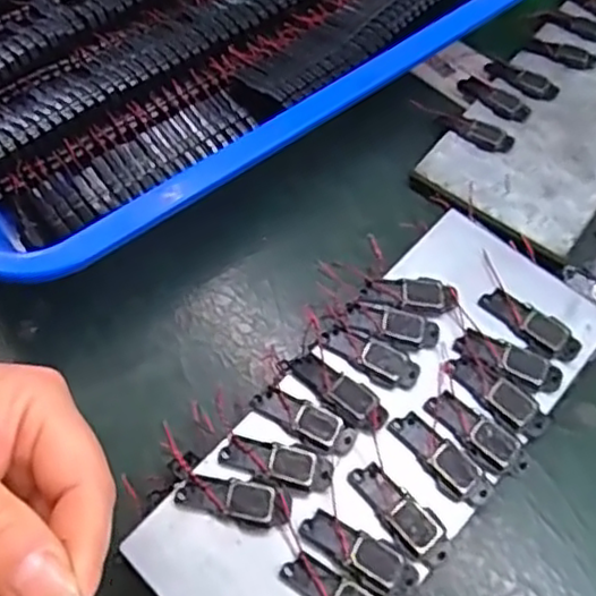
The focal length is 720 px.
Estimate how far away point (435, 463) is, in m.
0.257
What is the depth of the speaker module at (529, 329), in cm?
28.7
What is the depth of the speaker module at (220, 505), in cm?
25.2
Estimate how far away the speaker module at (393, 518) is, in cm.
24.7
